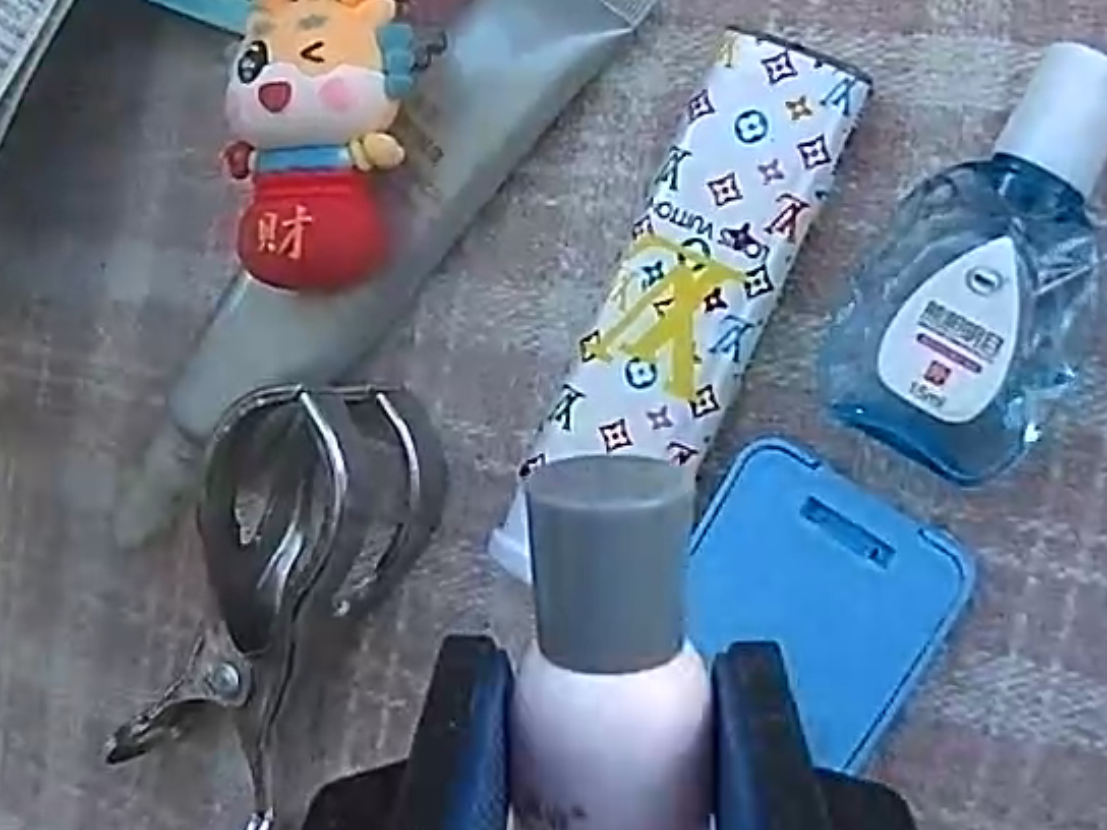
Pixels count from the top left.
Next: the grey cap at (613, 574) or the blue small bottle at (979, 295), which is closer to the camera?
the grey cap
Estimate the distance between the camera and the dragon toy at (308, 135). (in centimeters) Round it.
16 cm
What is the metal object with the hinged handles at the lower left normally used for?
Clipping or holding things
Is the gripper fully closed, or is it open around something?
Partly open, around a bottle
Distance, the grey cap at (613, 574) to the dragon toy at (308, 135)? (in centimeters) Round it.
9 cm
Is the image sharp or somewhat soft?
The image is somewhat soft and grainy, though the main objects are still easy to make out.
